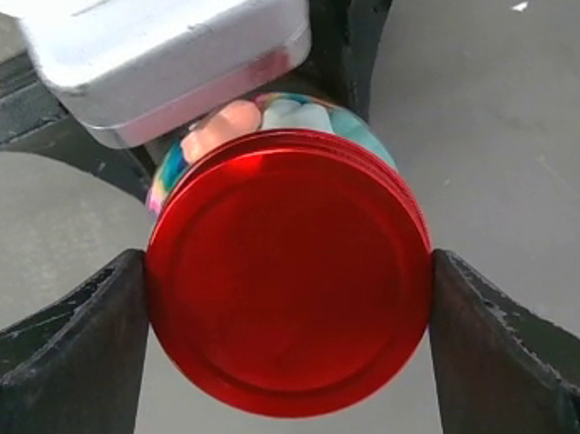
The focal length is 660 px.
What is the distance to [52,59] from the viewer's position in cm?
9.0

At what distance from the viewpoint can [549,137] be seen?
0.917ft

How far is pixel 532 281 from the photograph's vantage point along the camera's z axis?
29.9cm

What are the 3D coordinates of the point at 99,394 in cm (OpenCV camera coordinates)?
(-3.1, 2.9, 10.9)

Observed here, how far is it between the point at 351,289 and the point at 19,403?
0.075m

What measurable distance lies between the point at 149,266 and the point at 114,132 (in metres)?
0.041

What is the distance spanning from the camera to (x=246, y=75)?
10.7cm

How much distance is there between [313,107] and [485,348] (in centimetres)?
9.1

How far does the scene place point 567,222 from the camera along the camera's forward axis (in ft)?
0.960

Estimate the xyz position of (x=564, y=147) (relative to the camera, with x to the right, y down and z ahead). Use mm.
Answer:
(120, -30, 282)

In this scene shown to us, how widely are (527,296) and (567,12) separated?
12.8 cm

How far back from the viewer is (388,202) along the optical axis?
5.27 inches

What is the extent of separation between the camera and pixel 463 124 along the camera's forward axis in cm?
27.4

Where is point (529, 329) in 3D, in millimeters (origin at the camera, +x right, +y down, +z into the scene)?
(37, 17, 101)

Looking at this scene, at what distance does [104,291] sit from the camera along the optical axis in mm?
117

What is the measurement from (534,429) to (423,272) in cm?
5.9

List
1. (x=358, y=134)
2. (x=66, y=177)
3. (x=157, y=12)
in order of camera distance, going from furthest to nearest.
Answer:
(x=66, y=177) > (x=358, y=134) > (x=157, y=12)

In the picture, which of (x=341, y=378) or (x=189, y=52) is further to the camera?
(x=341, y=378)

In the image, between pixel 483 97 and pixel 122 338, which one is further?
pixel 483 97

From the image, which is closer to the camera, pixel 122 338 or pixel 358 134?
pixel 122 338

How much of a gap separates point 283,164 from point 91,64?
50 mm

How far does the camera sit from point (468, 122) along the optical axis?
274mm

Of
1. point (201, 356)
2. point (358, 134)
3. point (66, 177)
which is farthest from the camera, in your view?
point (66, 177)
